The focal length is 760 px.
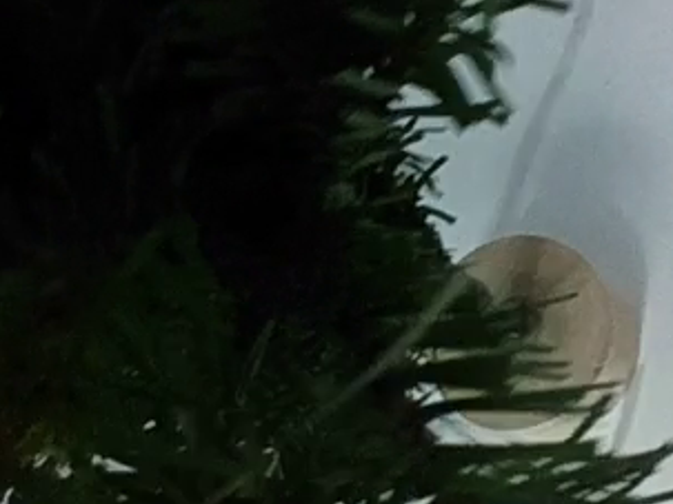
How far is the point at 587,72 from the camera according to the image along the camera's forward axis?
1.114 ft

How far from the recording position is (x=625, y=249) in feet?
1.003

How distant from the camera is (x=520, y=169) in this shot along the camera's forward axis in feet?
1.130

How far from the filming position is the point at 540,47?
35.7cm

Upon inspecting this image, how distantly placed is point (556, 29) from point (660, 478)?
0.218 metres

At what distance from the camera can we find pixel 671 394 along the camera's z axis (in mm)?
278

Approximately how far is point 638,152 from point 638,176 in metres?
0.012

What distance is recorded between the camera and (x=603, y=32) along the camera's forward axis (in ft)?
1.118

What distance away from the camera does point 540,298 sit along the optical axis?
269mm

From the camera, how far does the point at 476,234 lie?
34.7cm

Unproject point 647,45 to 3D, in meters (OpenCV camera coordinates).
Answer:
(0.144, -0.096, 0.325)

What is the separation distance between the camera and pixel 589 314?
0.849 ft

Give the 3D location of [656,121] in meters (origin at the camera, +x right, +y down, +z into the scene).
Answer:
(0.141, -0.057, 0.313)

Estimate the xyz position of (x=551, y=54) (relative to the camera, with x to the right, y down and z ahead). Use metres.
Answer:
(0.104, -0.096, 0.352)

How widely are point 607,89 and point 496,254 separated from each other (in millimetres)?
108
